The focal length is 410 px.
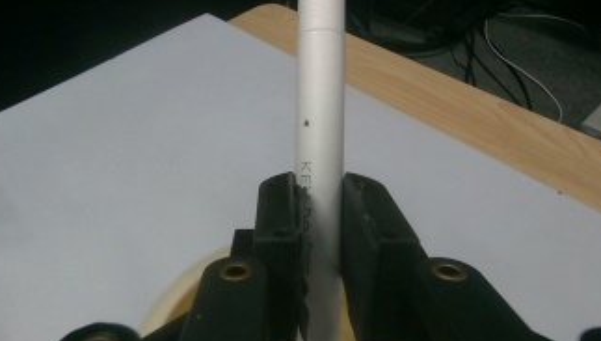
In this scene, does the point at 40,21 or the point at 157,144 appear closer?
the point at 157,144

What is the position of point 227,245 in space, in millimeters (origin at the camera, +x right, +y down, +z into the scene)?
(-47, 48, 258)

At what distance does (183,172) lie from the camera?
0.995ft

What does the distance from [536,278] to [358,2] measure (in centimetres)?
140.7

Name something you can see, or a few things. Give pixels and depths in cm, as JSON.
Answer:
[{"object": "slim white plastic pen", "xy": [320, 114], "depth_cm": 9.8}]

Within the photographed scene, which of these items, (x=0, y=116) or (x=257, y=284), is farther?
(x=0, y=116)

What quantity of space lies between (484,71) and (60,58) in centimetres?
133.5

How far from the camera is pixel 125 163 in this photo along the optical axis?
0.313m

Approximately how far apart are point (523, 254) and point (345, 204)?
7.85 inches

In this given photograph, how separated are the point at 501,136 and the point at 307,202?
304 mm

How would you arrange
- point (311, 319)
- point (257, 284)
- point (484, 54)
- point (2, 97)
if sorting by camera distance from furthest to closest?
1. point (484, 54)
2. point (2, 97)
3. point (311, 319)
4. point (257, 284)

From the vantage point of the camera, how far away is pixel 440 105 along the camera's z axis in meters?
0.381

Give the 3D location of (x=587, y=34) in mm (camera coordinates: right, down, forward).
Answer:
(1061, -503, 1575)

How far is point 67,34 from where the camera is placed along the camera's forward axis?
544 mm

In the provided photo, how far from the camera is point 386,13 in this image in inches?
60.23

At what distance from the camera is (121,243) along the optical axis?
0.855 ft

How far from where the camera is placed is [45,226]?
0.893 feet

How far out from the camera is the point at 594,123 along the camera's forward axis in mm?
1189
